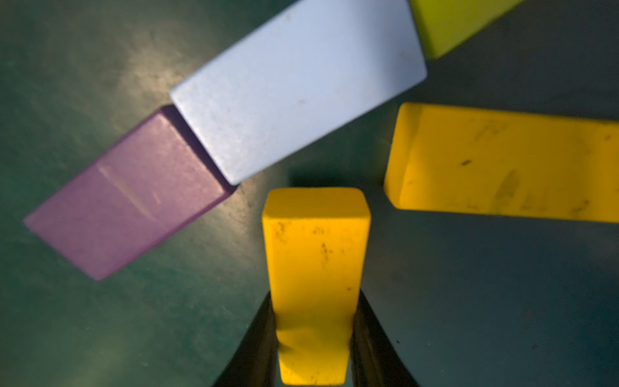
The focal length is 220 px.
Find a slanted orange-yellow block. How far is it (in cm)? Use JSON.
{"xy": [314, 221], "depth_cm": 5.9}
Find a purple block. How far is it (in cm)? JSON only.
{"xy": [155, 182], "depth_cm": 6.4}
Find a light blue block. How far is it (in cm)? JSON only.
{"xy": [334, 57], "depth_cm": 5.3}
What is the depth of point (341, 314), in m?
0.076
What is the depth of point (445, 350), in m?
0.115
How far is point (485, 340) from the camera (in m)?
0.113
